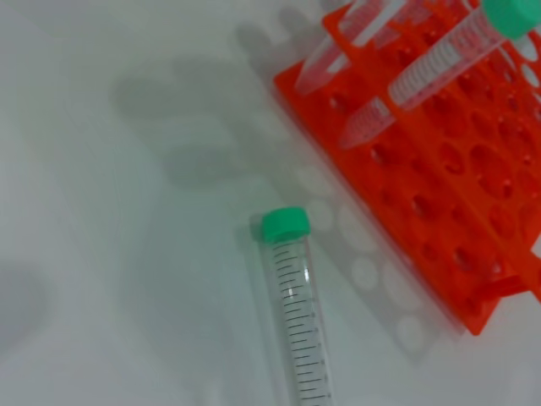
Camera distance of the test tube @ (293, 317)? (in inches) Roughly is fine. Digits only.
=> 8
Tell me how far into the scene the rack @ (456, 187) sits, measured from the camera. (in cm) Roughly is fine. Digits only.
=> 23
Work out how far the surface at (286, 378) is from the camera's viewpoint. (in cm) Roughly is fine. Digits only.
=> 21
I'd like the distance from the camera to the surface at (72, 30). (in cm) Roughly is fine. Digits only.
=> 23
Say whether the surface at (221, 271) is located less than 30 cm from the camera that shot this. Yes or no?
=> yes
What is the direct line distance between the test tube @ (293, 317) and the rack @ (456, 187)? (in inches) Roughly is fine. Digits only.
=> 4
